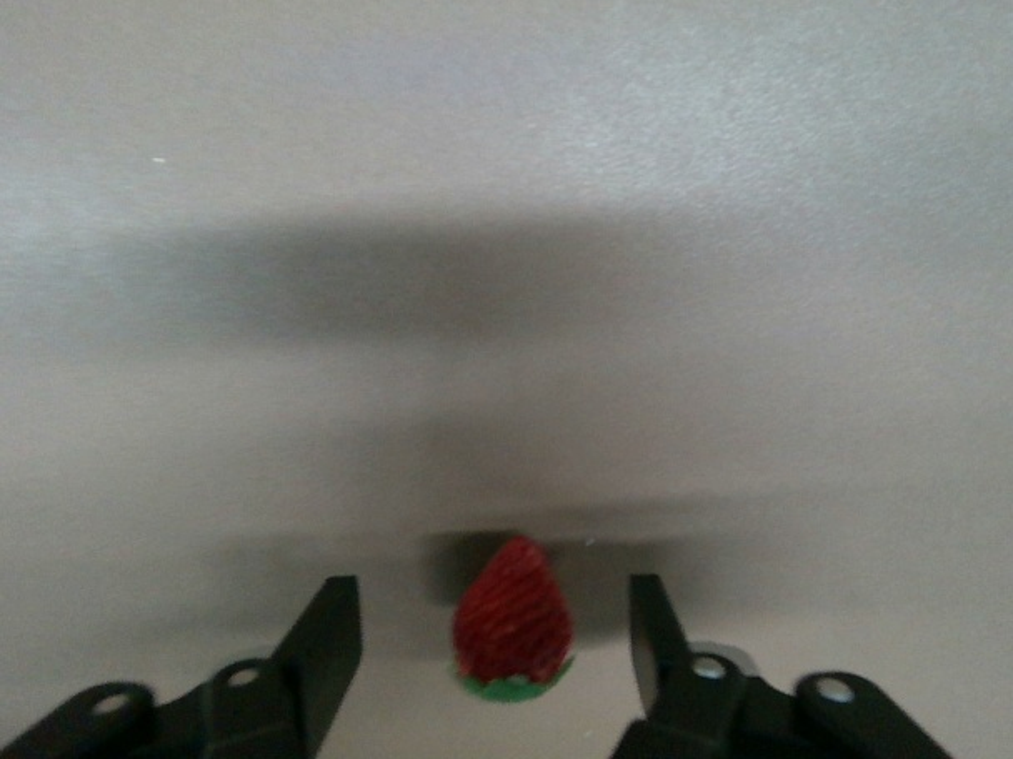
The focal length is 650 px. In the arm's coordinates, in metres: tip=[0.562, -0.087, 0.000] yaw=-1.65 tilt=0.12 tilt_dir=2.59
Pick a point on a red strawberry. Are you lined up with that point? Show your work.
Red strawberry: pixel (512, 626)
Where the gripper would land: (494, 596)
Offset right in the picture ≈ 0.006 m
Offset up in the picture ≈ 0.002 m
Picture right, in the arm's axes = (cos(yaw), sin(yaw)) = (cos(-1.65), sin(-1.65)) = (-0.079, -0.997)
Picture up, in the arm's axes = (-sin(yaw), cos(yaw)) = (0.997, -0.079)
Move = offset right × picture right + offset up × picture up = 0.006 × (-0.079, -0.997) + 0.002 × (0.997, -0.079) = (0.002, -0.006) m
Goal = tip + move = (0.562, -0.087) + (0.002, -0.006) = (0.564, -0.093) m
Length of the move = √(0.002² + (-0.006)²) = 0.006 m
Lined up (within 0.02 m)? 0.006 < 0.02, so yes
